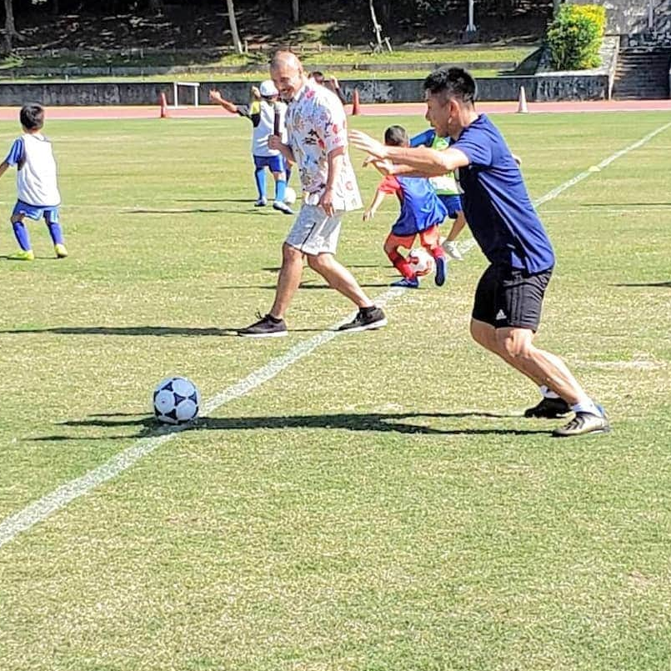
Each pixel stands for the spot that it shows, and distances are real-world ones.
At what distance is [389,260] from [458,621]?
9.32 metres

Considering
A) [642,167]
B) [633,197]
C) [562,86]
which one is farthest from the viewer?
[562,86]

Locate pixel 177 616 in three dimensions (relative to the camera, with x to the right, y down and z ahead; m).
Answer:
(-0.55, 0.98, 5.20)

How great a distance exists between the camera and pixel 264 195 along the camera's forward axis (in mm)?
20216

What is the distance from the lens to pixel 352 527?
6184 mm

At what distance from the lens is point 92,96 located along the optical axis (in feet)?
180

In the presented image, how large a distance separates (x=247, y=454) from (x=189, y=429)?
24.8 inches

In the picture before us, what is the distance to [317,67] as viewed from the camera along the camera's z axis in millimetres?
64169

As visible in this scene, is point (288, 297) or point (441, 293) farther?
point (441, 293)

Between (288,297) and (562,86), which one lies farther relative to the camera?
(562,86)

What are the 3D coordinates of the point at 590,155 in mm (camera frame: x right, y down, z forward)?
(4650, -3284, 27427)

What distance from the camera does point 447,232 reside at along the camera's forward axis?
1744cm

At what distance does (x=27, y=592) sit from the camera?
546cm

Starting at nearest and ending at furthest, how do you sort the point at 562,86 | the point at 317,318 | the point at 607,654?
the point at 607,654 → the point at 317,318 → the point at 562,86

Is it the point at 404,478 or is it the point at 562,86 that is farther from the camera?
the point at 562,86

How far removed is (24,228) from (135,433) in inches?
321

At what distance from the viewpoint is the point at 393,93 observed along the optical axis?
5201 cm

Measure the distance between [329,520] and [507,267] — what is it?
72.8 inches

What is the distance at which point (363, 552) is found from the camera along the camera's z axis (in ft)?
19.3

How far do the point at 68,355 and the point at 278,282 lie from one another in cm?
173

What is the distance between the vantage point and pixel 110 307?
1199cm

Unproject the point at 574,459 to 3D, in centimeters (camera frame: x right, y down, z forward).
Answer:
(114, 59, 720)

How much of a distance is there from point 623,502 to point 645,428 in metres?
1.37
